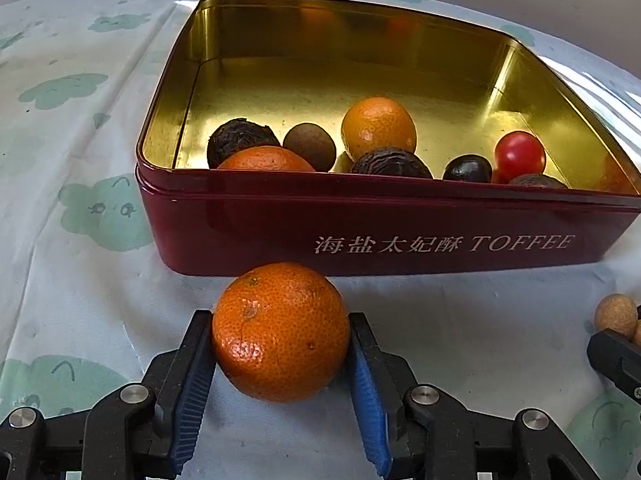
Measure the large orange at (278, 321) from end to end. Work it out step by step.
Real size ~ 4.0 cm
Edges: (267, 264), (294, 400)
Apparent size = sqrt((294 - 267)**2 + (400 - 264)**2) = 139 px
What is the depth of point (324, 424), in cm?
10.9
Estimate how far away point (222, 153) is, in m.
0.15
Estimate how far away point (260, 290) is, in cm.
10.4
